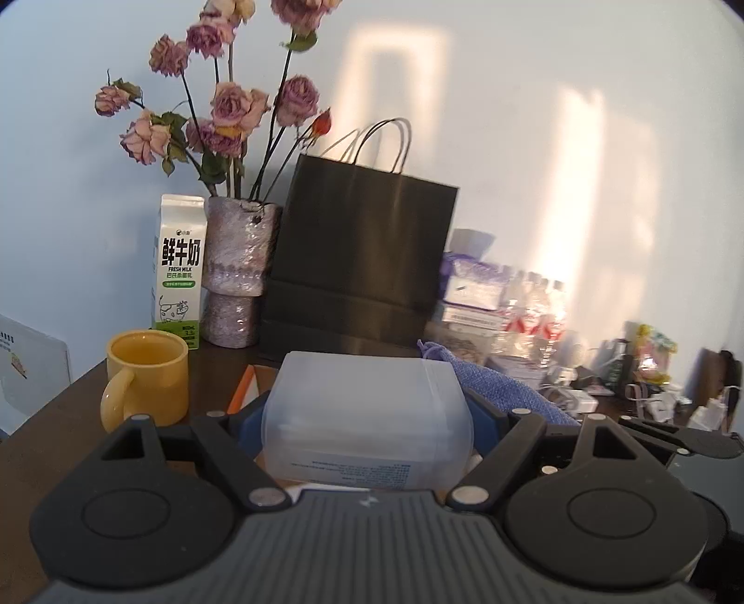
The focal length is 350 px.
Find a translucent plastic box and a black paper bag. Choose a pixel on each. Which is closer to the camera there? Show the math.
Translucent plastic box: pixel (365, 414), depth: about 12.1 cm
Black paper bag: pixel (363, 251), depth: about 52.1 cm
Depths: 12.1 < 52.1
Answer: translucent plastic box
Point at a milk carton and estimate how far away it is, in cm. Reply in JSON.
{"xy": [179, 270], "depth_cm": 44.8}
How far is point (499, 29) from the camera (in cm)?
51.7
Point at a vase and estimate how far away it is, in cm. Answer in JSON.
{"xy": [237, 270], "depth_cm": 49.8}
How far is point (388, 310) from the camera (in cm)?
54.0
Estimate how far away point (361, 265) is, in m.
0.53
